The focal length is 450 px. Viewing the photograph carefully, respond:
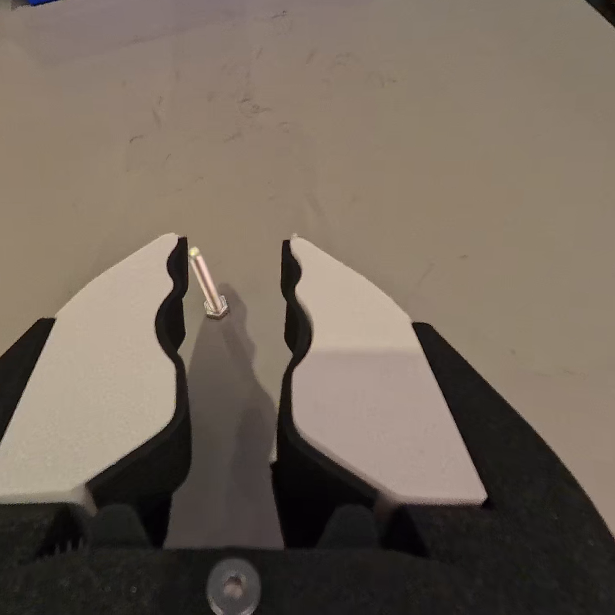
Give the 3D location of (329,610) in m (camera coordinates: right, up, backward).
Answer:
(0.002, -0.031, -0.051)

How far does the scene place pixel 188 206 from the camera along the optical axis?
21.7 cm

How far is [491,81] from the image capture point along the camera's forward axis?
0.257m

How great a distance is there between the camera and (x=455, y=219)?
217mm

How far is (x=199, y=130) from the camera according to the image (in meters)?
0.238

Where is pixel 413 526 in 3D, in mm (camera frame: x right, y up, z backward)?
(13, -28, -64)

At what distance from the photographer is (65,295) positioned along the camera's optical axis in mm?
193

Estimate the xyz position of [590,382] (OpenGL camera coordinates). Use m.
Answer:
(0.101, -0.026, -0.188)

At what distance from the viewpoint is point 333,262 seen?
114 mm

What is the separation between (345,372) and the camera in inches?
3.32

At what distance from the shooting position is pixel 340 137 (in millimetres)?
238

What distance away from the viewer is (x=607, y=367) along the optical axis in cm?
19.0
